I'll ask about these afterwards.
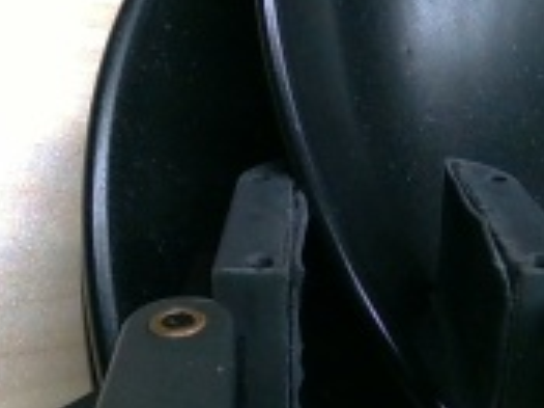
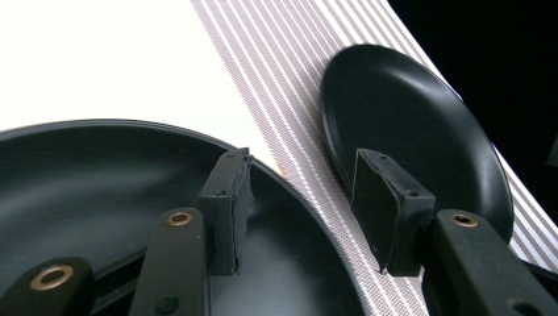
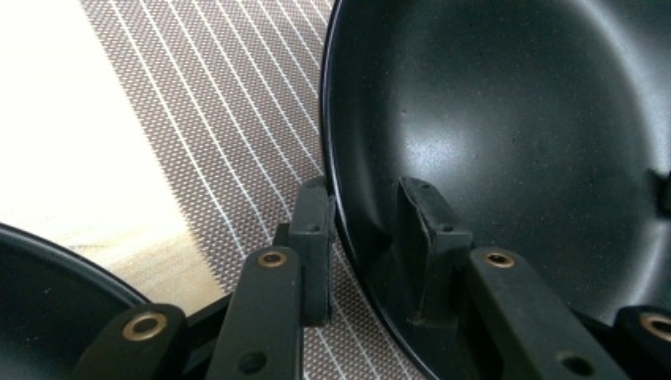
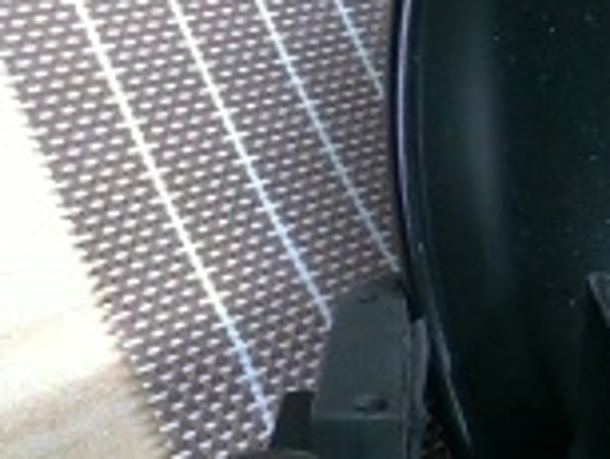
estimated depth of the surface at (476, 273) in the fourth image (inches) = 4.2
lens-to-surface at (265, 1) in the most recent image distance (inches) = 5.4
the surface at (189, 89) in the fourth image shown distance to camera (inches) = 5.0
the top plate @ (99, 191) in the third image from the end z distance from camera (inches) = 5.2
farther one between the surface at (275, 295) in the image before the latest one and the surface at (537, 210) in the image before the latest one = surface at (537, 210) in the image before the latest one
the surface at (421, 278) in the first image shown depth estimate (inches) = 4.0
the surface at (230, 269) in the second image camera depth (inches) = 3.0
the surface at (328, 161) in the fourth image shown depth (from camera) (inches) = 5.1
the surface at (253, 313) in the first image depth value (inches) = 3.0
